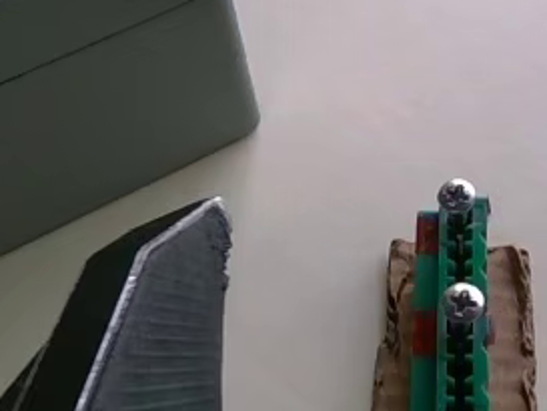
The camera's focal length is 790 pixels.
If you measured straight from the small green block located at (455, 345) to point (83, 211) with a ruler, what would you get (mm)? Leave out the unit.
82

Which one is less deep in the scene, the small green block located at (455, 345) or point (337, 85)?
small green block located at (455, 345)

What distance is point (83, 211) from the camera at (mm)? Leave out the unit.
167

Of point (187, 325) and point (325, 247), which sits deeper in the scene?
point (325, 247)

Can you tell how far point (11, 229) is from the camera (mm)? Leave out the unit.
162

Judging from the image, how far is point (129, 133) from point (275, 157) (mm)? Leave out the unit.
30

